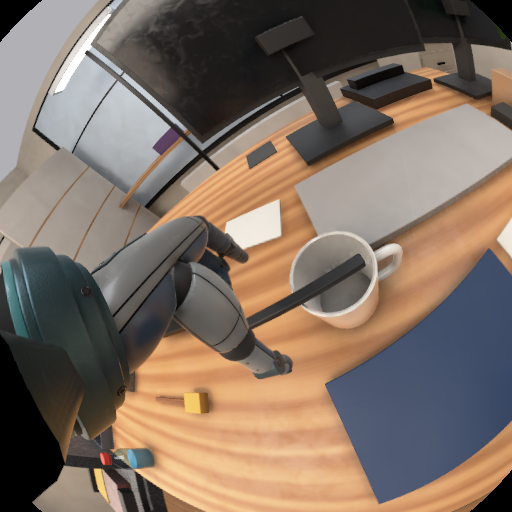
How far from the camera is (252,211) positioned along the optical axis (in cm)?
45.0

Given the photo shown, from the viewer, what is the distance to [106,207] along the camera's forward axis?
1788 mm

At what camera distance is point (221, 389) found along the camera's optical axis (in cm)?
28.6

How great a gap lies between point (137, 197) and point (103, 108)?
1.374m

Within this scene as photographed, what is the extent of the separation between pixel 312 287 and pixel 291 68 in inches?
17.43

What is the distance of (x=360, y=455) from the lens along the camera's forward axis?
122 millimetres

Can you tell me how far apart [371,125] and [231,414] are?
2.080ft

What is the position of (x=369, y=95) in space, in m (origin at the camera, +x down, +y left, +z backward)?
(-0.450, -0.318, -0.371)

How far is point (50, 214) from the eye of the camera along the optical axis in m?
1.132

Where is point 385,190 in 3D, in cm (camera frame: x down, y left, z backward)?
(-10.4, -20.6, -26.2)

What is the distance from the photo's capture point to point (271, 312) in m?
0.188

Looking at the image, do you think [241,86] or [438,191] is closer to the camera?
[438,191]

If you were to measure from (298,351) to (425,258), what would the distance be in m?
0.218

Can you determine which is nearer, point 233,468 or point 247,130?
point 233,468

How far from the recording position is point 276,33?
0.212m

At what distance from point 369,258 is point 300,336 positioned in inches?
5.81

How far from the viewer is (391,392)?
0.147 metres

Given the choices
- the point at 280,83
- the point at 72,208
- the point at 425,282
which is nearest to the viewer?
the point at 425,282

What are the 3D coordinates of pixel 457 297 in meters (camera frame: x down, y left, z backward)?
(0.048, -0.232, -0.144)

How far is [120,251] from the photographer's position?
2.79 inches

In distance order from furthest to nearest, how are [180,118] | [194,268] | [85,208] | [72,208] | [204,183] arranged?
1. [85,208]
2. [72,208]
3. [204,183]
4. [180,118]
5. [194,268]

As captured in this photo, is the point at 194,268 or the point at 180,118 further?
the point at 180,118

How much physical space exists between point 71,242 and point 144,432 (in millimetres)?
1800
